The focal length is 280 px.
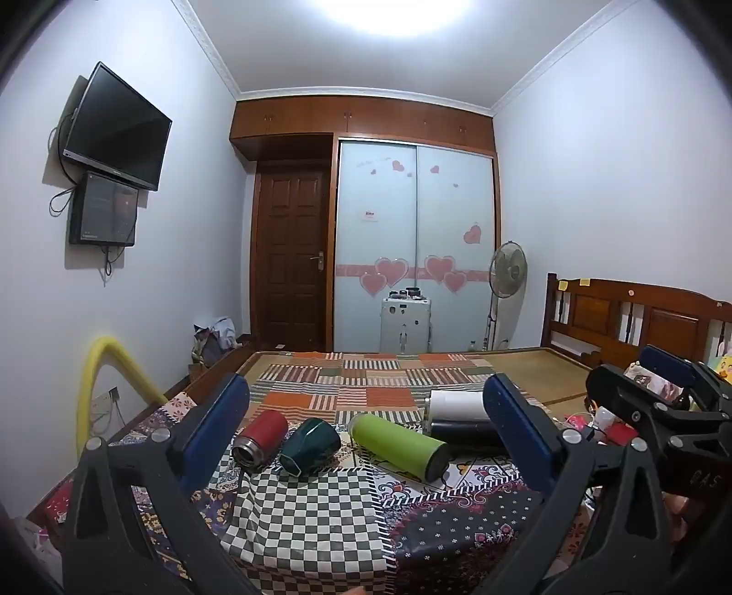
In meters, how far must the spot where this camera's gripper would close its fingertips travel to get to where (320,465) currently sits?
0.336

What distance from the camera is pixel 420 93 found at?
2141 millimetres

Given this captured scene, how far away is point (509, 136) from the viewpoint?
2.024 meters

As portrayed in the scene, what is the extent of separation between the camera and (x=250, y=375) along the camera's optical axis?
1178 mm

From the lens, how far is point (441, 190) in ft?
7.671

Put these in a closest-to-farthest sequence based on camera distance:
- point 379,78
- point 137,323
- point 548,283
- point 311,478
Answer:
point 311,478, point 137,323, point 548,283, point 379,78

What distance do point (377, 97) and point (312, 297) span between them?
2154mm

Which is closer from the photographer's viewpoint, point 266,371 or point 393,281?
point 266,371

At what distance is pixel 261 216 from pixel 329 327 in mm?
1489

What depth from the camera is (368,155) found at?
7.475ft

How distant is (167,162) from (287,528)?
6.166ft

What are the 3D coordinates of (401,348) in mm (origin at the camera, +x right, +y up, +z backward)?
(259, -396, -2056)

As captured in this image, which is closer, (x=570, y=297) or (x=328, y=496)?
(x=328, y=496)

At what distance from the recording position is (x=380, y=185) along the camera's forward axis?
231.5cm

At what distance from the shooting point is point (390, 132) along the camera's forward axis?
222.9 cm

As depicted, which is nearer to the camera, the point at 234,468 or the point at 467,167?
the point at 234,468

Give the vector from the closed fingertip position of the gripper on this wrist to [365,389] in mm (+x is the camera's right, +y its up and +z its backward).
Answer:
(-5, -355, -991)

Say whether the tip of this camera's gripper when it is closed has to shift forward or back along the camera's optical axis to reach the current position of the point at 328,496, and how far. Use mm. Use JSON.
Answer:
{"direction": "forward", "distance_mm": 183}

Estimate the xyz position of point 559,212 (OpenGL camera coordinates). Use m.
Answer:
(1.320, 0.566, -1.531)

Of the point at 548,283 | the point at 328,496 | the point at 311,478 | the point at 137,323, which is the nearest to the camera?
the point at 328,496

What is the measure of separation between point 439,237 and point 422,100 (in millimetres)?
1366

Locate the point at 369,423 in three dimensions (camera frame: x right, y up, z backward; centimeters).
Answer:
(0.6, -21.3, -43.3)

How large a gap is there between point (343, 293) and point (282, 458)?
81.28 inches

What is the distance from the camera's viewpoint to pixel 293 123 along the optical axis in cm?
215.5

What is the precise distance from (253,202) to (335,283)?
141.8cm

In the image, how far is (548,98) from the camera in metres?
1.360

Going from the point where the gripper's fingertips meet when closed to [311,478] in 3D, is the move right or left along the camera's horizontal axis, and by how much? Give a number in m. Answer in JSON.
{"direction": "left", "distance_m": 0.082}
